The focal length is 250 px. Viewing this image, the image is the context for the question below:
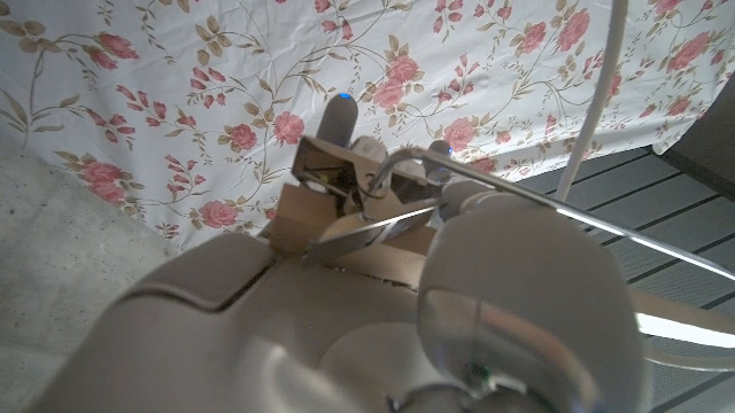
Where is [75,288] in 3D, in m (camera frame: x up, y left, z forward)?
(-0.141, 0.582, 0.513)

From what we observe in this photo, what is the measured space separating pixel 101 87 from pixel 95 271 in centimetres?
40.4

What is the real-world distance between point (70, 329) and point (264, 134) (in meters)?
0.503

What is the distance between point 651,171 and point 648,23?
98.9cm

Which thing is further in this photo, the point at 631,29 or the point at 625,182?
the point at 625,182

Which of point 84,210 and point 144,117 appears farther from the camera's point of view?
point 84,210

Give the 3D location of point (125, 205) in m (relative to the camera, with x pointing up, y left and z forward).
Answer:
(0.013, 0.460, 0.490)

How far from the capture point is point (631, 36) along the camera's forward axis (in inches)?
22.15

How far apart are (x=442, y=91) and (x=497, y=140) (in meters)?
0.230

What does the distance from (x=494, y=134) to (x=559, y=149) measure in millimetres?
268

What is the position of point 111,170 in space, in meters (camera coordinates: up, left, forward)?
(0.069, 0.440, 0.444)

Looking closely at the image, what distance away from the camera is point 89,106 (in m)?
0.378

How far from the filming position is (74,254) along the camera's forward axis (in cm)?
52.9

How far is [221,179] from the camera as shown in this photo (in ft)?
1.679

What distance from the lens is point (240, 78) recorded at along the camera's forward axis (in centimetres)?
41.2

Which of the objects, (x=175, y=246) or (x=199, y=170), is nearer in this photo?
(x=199, y=170)

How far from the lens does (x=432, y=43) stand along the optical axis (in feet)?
1.494

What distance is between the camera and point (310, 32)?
15.65 inches

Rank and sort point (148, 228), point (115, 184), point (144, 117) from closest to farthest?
point (144, 117) < point (115, 184) < point (148, 228)

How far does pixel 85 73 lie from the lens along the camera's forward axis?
35.4cm

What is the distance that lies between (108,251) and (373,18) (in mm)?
702

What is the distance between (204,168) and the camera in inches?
19.21

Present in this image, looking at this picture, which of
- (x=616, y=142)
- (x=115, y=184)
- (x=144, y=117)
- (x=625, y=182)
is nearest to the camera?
(x=144, y=117)
